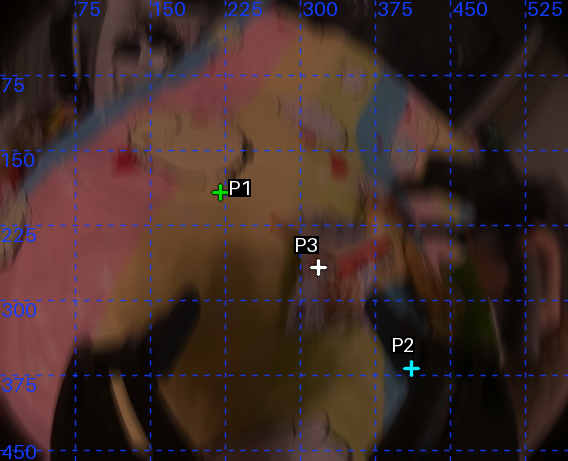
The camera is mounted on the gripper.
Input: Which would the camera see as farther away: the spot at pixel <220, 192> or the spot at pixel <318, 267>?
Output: spot at pixel <220, 192>
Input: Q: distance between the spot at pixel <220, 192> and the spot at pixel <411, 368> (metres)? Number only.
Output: 0.200
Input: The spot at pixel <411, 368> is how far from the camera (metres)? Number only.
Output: 0.059
